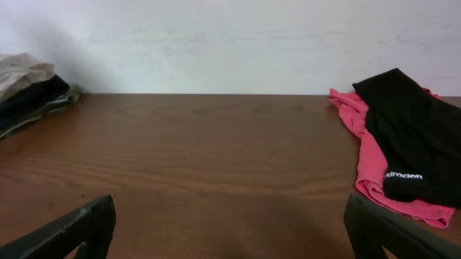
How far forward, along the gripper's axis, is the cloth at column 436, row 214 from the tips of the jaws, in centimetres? 13.4 centimetres.
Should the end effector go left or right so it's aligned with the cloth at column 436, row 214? Right.
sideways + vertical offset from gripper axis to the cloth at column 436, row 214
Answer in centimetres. 24.1 centimetres right, then 13.3 centimetres down.
